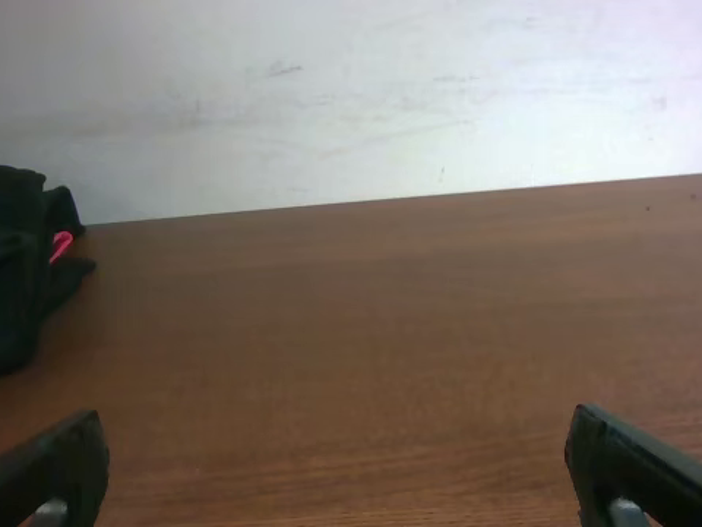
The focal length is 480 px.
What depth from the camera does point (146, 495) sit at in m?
0.275

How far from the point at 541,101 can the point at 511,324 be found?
324 millimetres

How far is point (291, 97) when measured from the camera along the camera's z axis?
566 millimetres

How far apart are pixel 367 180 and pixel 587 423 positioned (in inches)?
21.64

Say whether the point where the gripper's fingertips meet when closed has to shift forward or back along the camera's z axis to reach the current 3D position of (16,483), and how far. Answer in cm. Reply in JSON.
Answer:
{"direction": "back", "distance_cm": 2.7}

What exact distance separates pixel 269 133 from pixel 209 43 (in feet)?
0.394

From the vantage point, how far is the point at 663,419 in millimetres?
302

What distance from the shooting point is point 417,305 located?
422 millimetres

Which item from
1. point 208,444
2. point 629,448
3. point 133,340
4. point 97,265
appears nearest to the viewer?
point 629,448

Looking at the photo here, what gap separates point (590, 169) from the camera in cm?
62.2

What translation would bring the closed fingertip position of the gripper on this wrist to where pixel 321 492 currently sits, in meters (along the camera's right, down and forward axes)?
(-0.014, 0.098, 0.176)

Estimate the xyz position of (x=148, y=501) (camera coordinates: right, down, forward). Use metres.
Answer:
(-0.118, 0.138, 0.271)

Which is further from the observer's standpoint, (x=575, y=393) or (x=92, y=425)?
(x=575, y=393)

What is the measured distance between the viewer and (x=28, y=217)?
1.398ft

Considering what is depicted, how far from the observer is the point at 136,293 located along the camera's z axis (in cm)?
47.0

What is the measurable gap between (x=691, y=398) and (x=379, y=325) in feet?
0.727

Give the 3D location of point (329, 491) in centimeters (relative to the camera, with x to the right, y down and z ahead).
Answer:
(-1.2, 13.1, 27.2)

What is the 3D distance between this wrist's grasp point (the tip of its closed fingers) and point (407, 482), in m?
0.204

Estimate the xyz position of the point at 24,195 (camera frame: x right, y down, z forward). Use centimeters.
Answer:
(-31.4, -6.6, 44.7)

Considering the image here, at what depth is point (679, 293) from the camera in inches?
16.26

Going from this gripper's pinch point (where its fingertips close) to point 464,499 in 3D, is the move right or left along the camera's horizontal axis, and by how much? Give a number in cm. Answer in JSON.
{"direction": "right", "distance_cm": 6.6}

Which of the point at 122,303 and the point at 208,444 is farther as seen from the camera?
the point at 122,303

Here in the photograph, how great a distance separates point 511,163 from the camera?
2.017ft

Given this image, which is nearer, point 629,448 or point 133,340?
point 629,448

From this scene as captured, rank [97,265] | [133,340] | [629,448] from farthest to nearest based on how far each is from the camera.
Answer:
1. [97,265]
2. [133,340]
3. [629,448]

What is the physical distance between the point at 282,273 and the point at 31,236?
8.76 inches

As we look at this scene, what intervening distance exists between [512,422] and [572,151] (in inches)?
16.89
